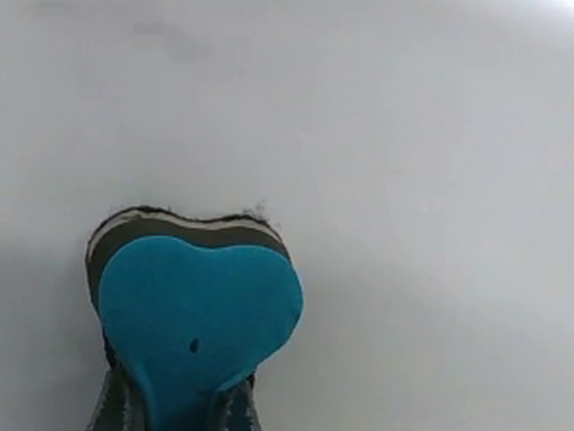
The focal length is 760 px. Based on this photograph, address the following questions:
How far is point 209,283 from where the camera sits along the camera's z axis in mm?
126

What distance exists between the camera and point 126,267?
4.80 inches

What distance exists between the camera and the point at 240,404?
0.394 feet

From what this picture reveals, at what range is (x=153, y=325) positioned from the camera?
12.5cm

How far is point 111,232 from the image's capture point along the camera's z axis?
13.2 centimetres

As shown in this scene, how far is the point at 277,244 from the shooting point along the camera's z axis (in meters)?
0.132

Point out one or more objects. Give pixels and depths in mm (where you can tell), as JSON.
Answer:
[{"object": "blue heart-shaped eraser", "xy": [192, 298], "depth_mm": 125}, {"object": "whiteboard", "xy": [420, 165]}]
